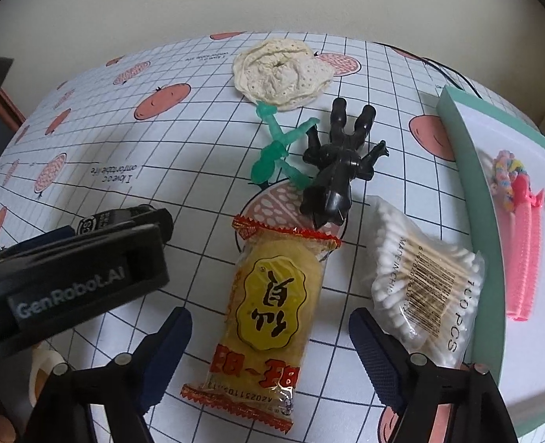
distance camera to the cream crocheted doily located at x=283, y=73: 7 inches.
camera range gap the mint-green rimmed tray located at x=472, y=187 over the spot at pixel x=117, y=246: 3 inches.
depth at the spot at pixel x=150, y=198: 7 inches.
estimated depth of the spot at pixel x=301, y=238: 5 inches.
closer: the spot at pixel x=281, y=91 or the spot at pixel x=380, y=403: The spot at pixel x=380, y=403.
